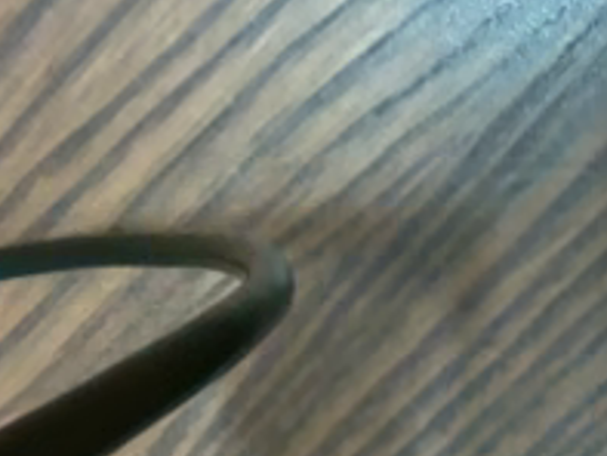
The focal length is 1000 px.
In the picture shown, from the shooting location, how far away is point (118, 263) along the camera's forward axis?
15.7 centimetres

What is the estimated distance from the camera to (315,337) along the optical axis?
0.148 metres

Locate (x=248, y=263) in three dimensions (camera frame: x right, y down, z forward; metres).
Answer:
(-0.008, 0.005, 0.148)

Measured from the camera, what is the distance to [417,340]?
14.2 cm

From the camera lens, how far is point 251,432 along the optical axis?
0.509 ft

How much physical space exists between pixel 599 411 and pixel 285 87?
6.3 cm

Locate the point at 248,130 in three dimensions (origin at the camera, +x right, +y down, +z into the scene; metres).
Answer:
(-0.007, -0.013, 0.146)

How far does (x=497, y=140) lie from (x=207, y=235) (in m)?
0.046

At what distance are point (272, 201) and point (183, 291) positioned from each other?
0.021 m

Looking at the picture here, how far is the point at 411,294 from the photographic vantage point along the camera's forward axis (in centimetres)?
14.1

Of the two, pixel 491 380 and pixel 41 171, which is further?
pixel 41 171

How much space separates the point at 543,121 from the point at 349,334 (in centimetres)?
4.2

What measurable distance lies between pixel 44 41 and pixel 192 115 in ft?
0.083

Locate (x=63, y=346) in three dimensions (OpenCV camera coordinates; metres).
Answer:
(-0.037, 0.019, 0.164)

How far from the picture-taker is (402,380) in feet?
0.472

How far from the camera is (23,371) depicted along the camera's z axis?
6.62 inches

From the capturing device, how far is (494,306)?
13.7 cm

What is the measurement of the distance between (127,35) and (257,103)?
21mm

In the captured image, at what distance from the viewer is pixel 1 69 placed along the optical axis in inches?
6.24
